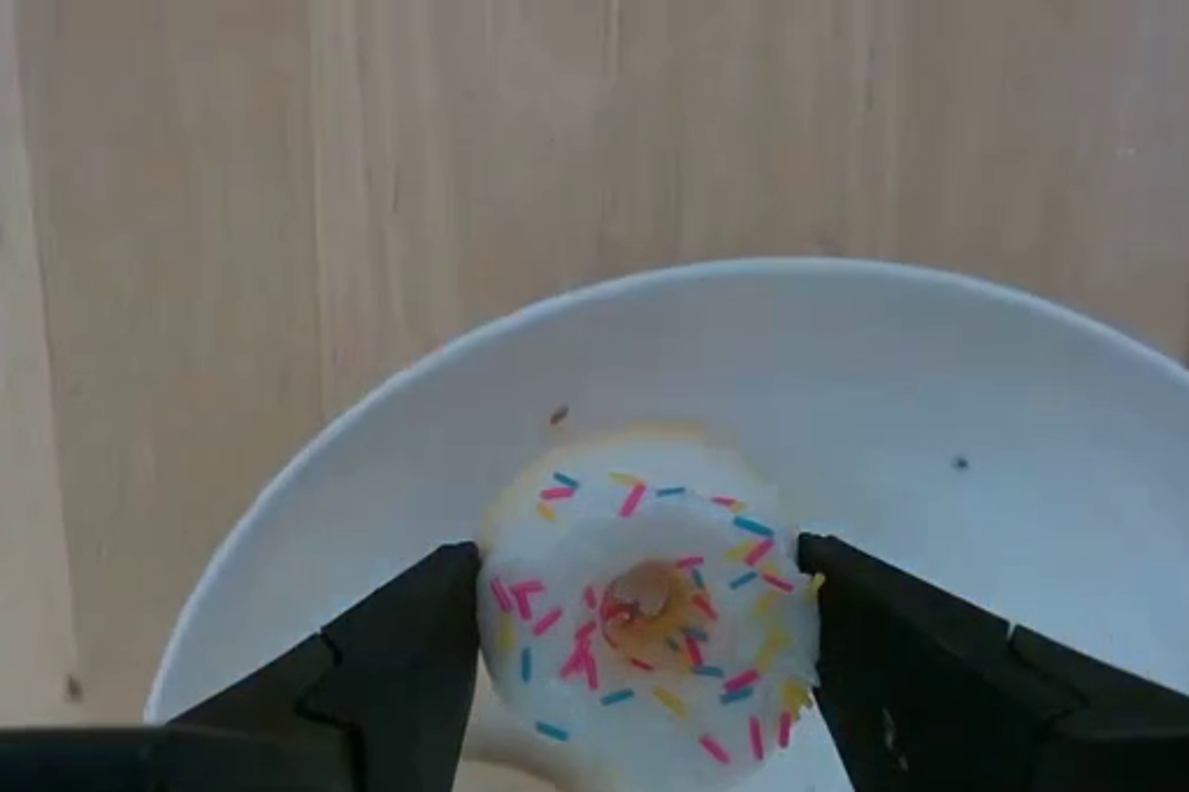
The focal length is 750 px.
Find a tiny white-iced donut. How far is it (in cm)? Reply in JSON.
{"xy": [651, 625], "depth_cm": 9.9}
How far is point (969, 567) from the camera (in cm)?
12.1
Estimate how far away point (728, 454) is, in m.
0.102
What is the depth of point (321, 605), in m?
0.120
